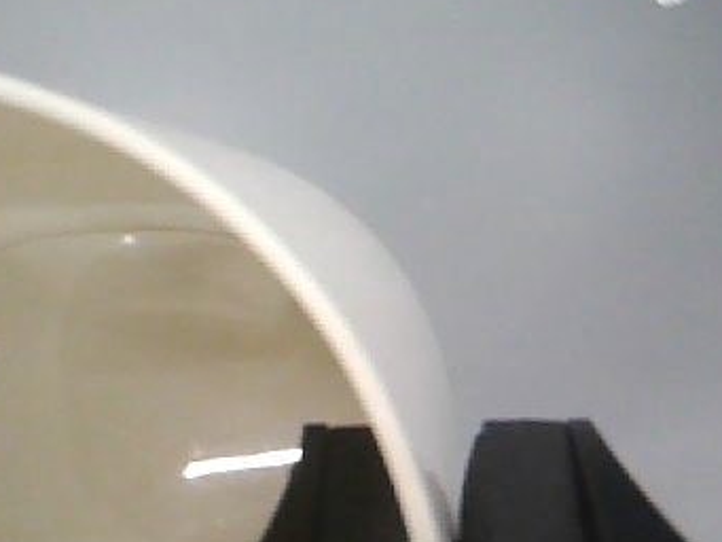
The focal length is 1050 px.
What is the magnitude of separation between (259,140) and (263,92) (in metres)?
0.122

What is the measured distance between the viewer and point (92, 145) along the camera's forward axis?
13.6cm

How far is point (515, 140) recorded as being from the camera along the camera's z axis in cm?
147.5

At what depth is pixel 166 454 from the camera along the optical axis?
0.188 metres

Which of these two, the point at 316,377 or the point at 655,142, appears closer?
the point at 316,377

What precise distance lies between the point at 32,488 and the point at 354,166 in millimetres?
1305

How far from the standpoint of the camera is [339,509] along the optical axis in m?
0.101

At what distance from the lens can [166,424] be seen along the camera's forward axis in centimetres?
18.8

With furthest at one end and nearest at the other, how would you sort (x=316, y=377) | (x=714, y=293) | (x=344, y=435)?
(x=714, y=293), (x=316, y=377), (x=344, y=435)

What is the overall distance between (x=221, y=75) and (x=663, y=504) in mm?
945

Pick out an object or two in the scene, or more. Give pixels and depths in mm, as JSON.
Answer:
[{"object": "cream-white smooth plastic tub", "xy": [47, 441], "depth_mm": 189}]

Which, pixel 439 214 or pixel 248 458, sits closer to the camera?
pixel 248 458

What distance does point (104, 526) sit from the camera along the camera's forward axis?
19.0 cm

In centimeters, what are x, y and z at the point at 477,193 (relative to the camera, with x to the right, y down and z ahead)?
(15.9, -10.6, 141.9)

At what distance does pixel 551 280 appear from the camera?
1307 millimetres

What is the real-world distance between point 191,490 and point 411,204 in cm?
124.2

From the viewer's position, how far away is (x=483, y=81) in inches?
61.65

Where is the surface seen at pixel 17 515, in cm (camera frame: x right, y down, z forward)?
(-5.9, 4.2, 19.0)
